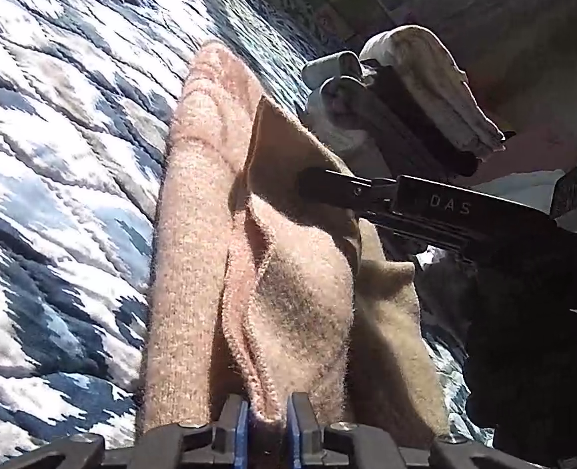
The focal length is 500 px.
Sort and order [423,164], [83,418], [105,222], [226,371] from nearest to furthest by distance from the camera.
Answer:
[83,418] → [226,371] → [105,222] → [423,164]

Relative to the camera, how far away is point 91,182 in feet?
0.649

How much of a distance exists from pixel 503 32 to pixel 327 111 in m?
1.675

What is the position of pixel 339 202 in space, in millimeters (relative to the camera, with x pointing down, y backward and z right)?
(-17, -262, 27)

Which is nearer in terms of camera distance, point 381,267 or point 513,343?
point 513,343

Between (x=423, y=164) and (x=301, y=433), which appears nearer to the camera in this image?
(x=301, y=433)

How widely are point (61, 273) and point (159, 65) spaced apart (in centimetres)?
23.6

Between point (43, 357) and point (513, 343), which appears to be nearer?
point (43, 357)

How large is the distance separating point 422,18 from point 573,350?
184.6cm

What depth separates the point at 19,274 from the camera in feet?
0.458

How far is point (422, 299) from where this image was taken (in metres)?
0.575

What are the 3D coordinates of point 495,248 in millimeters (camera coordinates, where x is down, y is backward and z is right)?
(5, -230, 102)

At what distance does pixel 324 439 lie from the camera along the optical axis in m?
0.107

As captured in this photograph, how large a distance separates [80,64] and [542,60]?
2.221 m

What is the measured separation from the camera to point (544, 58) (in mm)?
1934

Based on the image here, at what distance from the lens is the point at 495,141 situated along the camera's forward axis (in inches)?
26.23

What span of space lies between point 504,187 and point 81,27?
4.046 feet

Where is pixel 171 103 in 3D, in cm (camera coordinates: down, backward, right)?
(-8.8, -31.6, -7.6)

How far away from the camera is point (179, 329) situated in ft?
0.541

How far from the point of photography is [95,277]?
16.7cm

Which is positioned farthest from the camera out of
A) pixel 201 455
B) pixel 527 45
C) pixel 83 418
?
pixel 527 45

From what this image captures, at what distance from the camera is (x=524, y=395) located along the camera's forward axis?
0.234 metres

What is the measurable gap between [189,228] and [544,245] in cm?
16.8
